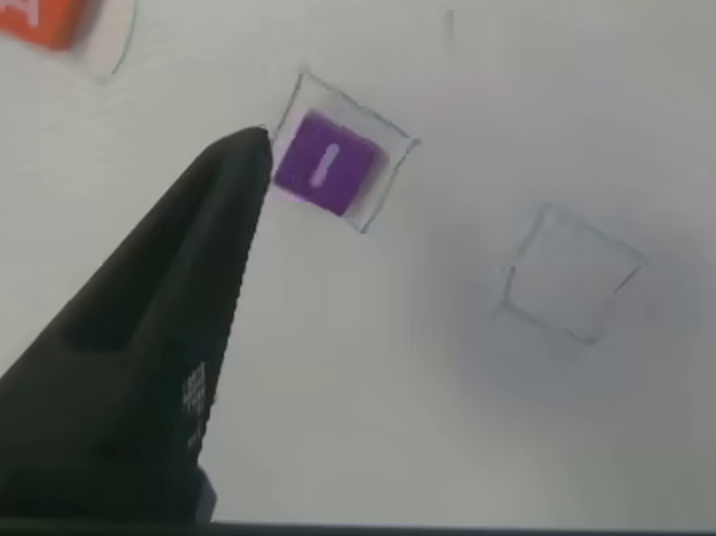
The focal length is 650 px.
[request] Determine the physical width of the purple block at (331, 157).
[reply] 31mm.
